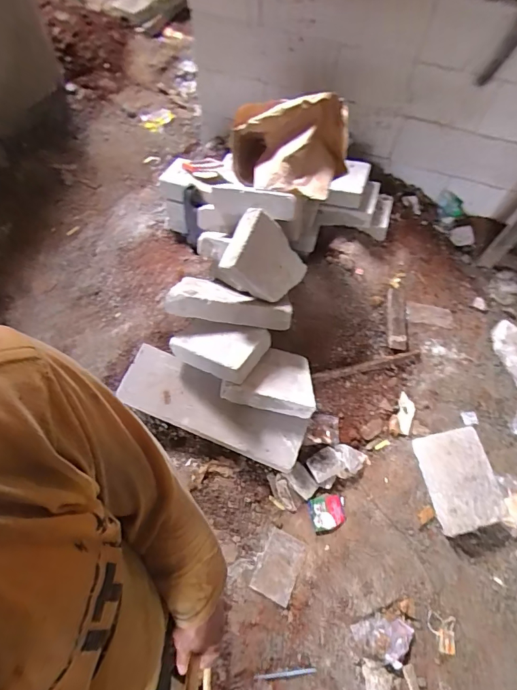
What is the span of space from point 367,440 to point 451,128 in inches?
47.79

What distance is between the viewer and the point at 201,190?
1.436 metres

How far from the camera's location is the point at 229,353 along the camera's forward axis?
1.191m

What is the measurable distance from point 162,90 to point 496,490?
8.452ft

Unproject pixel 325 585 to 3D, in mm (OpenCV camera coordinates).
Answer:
(195, 701, 1194)

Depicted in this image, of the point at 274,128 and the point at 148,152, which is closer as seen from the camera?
the point at 274,128

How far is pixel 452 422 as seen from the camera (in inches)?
57.03

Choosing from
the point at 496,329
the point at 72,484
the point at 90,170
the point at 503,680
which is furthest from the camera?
the point at 90,170

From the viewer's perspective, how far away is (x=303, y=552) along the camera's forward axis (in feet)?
4.023

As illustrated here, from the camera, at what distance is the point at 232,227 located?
1293 millimetres

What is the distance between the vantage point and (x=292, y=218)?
118.3 centimetres

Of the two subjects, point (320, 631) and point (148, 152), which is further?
point (148, 152)

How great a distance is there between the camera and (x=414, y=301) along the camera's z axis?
1.610 metres

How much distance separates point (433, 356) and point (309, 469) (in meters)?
0.636

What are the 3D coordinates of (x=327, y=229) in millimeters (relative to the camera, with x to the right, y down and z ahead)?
(273, -457, 1623)

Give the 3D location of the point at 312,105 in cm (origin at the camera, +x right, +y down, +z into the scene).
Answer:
(15.6, -69.1, 118.1)

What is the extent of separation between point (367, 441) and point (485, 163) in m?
1.193

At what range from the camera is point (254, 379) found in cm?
124.1

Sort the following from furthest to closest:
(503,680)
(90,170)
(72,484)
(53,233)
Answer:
(90,170)
(53,233)
(503,680)
(72,484)

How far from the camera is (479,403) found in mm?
1475

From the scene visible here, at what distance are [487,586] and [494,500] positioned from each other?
24.7cm

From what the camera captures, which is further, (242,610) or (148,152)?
(148,152)

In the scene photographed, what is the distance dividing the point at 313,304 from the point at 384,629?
1015 mm
